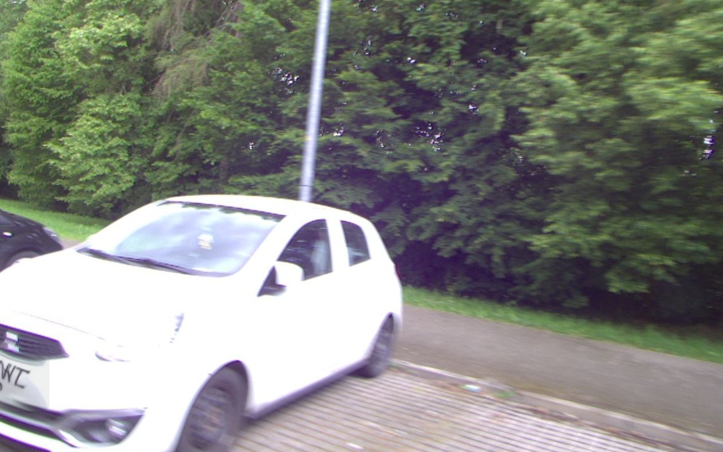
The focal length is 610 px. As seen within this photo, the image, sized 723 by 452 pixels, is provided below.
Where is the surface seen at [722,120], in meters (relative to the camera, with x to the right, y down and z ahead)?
(4.06, -1.14, 7.12)

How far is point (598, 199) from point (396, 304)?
15.6 feet

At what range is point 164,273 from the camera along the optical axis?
11.4 ft

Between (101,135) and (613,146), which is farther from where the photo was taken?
(101,135)

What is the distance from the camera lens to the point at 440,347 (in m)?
6.71

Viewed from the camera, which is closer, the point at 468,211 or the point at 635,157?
the point at 635,157

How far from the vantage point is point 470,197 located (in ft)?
39.4

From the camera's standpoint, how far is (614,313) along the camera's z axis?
13.3 m

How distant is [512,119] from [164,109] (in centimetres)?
1281

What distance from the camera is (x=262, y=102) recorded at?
47.9ft

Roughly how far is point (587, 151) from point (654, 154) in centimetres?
97

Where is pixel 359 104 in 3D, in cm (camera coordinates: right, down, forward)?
(-6, -238, 1243)

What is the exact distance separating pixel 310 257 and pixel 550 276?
7.04 m

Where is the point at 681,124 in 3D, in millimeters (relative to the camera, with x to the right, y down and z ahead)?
(3509, -1070, 6928)

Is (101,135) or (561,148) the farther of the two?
(101,135)

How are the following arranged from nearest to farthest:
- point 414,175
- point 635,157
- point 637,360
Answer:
point 637,360 < point 635,157 < point 414,175

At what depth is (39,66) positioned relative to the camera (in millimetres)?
28247

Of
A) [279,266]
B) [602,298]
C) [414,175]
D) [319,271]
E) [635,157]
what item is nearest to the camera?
[279,266]

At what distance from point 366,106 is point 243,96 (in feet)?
13.4

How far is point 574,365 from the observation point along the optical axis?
6.53m

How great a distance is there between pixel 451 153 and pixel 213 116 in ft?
20.3

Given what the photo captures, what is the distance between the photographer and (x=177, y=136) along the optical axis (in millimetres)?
20902

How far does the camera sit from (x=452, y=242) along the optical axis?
12189mm
